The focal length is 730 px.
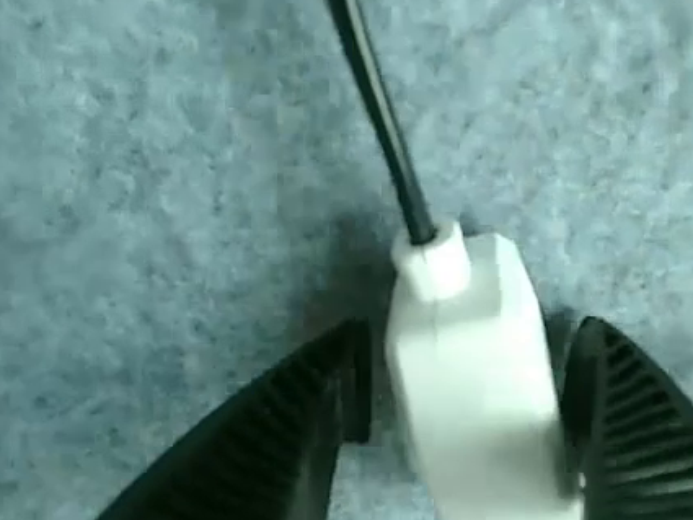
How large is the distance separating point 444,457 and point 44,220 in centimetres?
7.1

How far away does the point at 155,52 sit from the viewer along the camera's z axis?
0.110m

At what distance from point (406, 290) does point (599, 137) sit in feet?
0.134

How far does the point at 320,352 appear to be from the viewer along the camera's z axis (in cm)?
11.1

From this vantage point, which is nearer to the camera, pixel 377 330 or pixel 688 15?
pixel 688 15

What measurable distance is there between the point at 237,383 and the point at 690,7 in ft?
0.317

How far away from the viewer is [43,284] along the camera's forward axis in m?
0.124

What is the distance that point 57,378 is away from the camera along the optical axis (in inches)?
5.14

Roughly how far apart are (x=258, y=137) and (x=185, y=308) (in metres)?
0.032

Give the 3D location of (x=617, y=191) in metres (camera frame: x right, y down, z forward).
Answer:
(0.045, -0.011, 0.118)

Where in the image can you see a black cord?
(361, 33)

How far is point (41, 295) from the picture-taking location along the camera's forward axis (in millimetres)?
125

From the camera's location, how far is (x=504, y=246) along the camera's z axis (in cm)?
11.0

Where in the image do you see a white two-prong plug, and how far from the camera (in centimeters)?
[475, 440], 10.3 centimeters

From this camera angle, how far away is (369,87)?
0.309 feet

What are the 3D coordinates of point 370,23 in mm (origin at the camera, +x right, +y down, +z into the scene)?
(4, -35, 108)

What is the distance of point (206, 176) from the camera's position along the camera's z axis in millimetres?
117

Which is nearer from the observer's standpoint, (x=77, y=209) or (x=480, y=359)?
(x=480, y=359)
